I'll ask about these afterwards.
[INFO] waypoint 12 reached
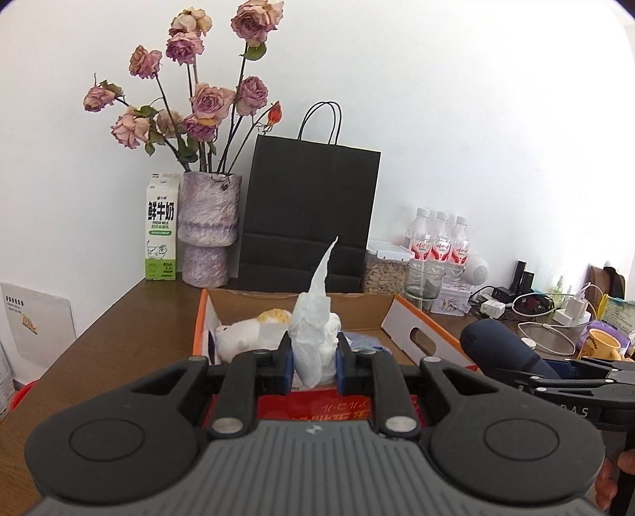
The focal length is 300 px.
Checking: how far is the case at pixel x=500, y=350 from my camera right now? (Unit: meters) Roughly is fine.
0.20 metres
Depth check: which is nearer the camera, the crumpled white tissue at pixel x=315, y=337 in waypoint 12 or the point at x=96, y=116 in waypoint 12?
the crumpled white tissue at pixel x=315, y=337 in waypoint 12
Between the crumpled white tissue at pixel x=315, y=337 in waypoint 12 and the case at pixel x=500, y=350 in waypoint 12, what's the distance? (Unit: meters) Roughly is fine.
0.18 metres
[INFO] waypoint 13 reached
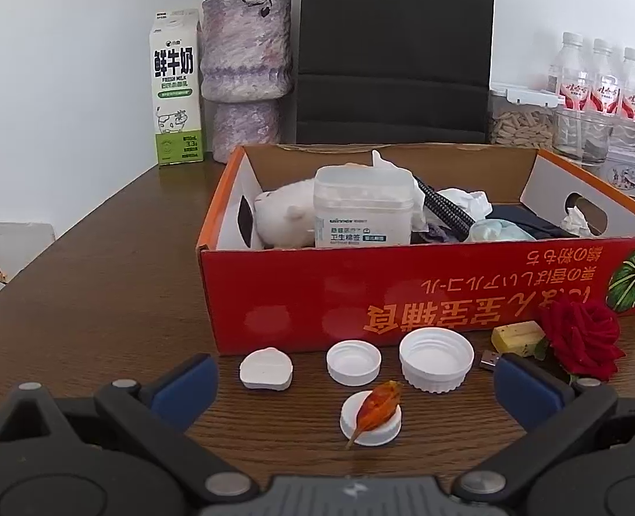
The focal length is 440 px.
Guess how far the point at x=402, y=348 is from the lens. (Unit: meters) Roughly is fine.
0.23 metres
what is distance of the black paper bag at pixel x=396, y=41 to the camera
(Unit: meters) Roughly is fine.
0.51 metres
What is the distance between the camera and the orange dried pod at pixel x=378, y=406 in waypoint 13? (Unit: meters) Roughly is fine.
0.19 metres
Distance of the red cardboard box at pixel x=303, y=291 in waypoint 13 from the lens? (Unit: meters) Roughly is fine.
0.23 metres
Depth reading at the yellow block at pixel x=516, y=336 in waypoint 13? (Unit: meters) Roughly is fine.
0.24 metres
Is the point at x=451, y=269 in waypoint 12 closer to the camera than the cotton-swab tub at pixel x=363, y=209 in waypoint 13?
no
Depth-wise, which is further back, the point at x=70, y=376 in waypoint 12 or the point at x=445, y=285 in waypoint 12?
the point at x=445, y=285 in waypoint 12
